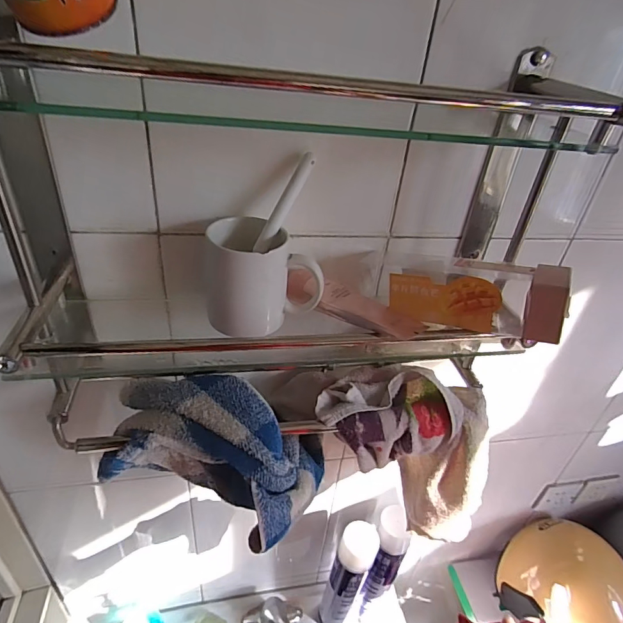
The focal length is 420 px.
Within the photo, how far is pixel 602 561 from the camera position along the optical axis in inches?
32.70

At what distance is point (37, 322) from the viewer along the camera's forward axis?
35.5 centimetres

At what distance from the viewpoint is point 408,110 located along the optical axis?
412 mm

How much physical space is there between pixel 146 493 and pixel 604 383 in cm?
112.7

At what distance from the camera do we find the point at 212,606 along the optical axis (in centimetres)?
87.0

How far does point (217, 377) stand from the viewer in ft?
1.472

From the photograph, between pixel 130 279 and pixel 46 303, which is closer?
pixel 46 303

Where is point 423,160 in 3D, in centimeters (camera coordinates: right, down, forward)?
(11.6, -15.7, 43.4)

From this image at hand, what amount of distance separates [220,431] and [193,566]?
2.015 ft

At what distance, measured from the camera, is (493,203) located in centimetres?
47.6

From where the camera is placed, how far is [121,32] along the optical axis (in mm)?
328

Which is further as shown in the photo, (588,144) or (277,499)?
(277,499)

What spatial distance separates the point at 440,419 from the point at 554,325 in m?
0.174

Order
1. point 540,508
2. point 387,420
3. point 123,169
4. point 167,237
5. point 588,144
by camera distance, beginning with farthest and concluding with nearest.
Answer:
point 540,508 > point 387,420 > point 167,237 > point 123,169 > point 588,144

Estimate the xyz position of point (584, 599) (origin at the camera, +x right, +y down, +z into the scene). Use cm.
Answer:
(52.7, 55.4, 79.6)

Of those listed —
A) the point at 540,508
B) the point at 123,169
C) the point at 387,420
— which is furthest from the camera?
the point at 540,508

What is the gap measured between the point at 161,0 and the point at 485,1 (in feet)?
0.900

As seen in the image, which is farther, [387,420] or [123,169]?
[387,420]

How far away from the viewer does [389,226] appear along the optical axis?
472mm

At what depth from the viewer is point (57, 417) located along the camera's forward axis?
0.407 metres

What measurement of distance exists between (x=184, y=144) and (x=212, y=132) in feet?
0.093

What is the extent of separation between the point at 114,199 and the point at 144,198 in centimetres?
2.8

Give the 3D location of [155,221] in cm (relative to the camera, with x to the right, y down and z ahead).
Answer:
(-15.6, -9.0, 42.0)
